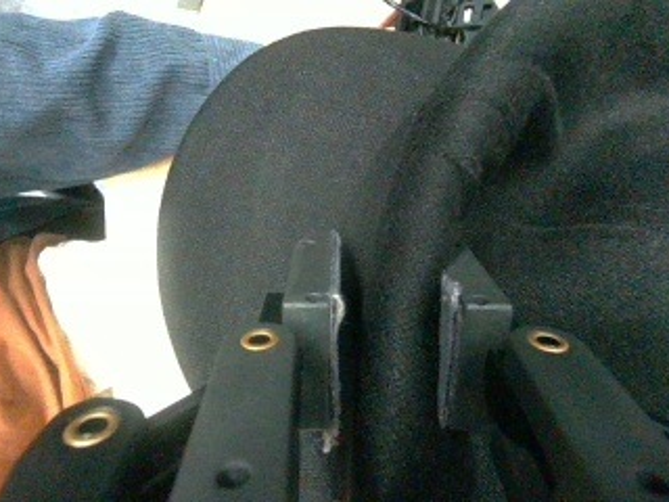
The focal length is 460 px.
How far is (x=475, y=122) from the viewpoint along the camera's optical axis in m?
0.101

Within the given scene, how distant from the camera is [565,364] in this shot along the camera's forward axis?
0.220 feet

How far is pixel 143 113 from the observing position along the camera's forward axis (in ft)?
0.947

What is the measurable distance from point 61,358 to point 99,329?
3.5cm

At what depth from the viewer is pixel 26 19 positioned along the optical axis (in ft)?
0.845

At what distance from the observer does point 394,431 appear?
0.085 meters

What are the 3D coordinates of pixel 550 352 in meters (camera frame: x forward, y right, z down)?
(0.070, 0.034, 0.016)

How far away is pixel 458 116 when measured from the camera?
10.3cm

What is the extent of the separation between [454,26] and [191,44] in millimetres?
166

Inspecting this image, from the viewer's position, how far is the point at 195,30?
302 millimetres

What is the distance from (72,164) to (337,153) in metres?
0.224

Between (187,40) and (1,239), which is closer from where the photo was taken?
(187,40)

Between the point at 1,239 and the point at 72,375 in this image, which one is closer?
the point at 72,375

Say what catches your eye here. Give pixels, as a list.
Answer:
- cap [621, 189]

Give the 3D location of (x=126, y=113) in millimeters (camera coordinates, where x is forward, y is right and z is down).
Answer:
(284, -131, -87)

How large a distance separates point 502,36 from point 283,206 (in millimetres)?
88

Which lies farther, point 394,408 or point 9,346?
point 9,346

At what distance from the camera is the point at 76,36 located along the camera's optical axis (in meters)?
0.267
